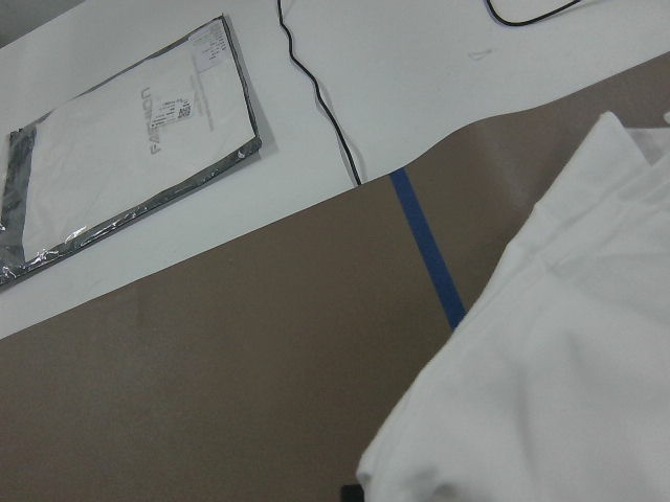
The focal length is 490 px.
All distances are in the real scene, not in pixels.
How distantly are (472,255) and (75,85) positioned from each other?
66.6 centimetres

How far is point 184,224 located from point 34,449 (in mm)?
250

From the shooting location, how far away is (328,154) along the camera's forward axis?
0.477 metres

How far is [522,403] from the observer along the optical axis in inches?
7.98

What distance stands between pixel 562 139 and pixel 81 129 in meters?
0.594

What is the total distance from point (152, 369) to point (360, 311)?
5.39 inches

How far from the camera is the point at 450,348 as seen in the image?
214 millimetres

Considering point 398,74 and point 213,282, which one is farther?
point 398,74

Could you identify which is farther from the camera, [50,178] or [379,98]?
[50,178]

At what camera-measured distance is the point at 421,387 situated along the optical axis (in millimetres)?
205

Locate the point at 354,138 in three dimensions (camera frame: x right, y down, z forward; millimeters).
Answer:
(18, -113, 475)

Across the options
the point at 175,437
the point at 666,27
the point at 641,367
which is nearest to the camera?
the point at 641,367

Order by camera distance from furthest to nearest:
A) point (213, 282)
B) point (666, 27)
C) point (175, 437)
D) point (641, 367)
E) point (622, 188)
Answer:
point (666, 27) > point (213, 282) > point (175, 437) > point (622, 188) > point (641, 367)

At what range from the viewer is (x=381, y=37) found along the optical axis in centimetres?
52.8

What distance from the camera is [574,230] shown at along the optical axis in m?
0.234

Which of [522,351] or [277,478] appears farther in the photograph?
[277,478]

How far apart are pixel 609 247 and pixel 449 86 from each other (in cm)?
28.4

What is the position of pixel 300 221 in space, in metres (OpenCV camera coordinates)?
(-0.022, -0.021, 0.314)

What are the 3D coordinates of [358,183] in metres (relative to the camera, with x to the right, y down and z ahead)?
(0.021, -0.064, 0.444)

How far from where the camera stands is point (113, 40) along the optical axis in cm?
71.8

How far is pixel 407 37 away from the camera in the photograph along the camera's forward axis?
1.686 ft

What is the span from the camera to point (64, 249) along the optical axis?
53.9 cm

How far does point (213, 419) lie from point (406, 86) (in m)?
0.362
